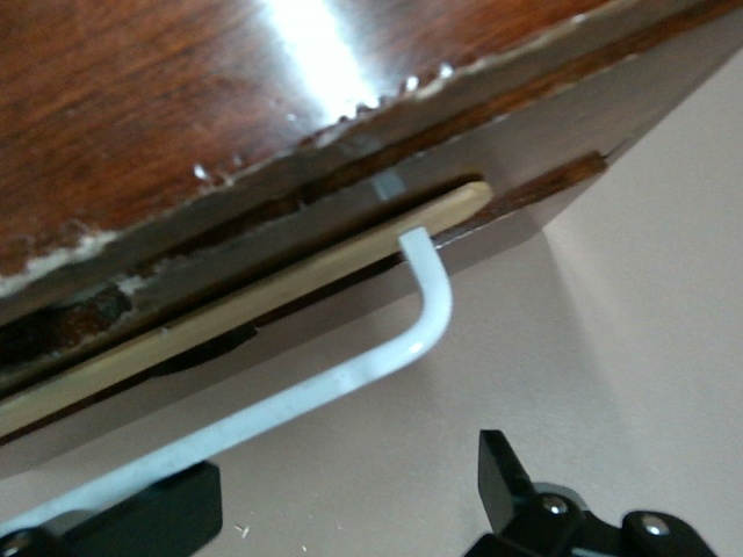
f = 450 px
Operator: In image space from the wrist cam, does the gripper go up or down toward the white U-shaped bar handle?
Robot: up
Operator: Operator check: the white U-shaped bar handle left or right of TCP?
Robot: right
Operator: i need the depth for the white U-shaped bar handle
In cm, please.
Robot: 11.1
